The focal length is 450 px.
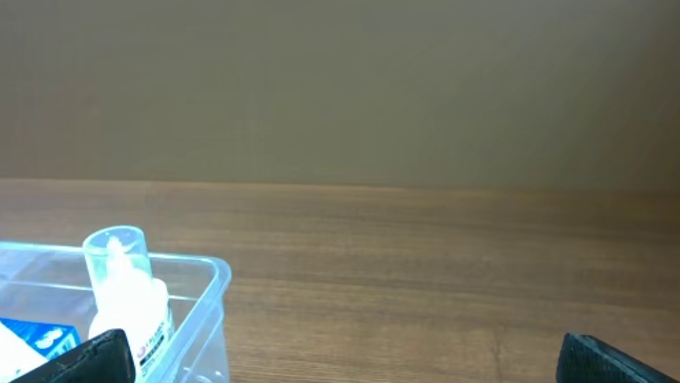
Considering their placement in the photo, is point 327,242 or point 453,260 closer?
point 453,260

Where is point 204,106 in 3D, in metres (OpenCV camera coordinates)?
(-0.188, -0.119, 0.625)

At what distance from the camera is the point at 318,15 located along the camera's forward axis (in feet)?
1.815

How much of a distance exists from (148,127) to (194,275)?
16.52 inches

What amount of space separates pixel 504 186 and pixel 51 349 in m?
0.542

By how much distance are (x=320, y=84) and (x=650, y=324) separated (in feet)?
1.466

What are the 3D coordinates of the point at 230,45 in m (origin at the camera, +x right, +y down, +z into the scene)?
(-0.142, -0.190, 0.583)

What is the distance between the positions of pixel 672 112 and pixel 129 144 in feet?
2.449

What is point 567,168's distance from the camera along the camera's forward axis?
1.951ft

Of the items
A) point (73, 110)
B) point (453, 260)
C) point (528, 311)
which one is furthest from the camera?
point (73, 110)

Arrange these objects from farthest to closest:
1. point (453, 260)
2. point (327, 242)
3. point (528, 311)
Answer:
point (327, 242) > point (453, 260) > point (528, 311)

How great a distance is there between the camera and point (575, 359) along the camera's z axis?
8.8cm

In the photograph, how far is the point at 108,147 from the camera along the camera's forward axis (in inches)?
26.49

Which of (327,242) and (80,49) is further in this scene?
(80,49)

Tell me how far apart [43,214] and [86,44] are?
23.4 centimetres

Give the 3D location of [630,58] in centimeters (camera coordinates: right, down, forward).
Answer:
(35.6, -16.3, 52.4)

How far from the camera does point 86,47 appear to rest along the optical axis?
0.611 m

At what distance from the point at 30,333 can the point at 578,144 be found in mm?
622

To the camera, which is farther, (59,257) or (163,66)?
(163,66)

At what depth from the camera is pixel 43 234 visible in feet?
1.782

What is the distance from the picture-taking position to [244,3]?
0.559 metres

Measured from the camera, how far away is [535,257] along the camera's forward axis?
0.461m

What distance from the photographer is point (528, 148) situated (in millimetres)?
589
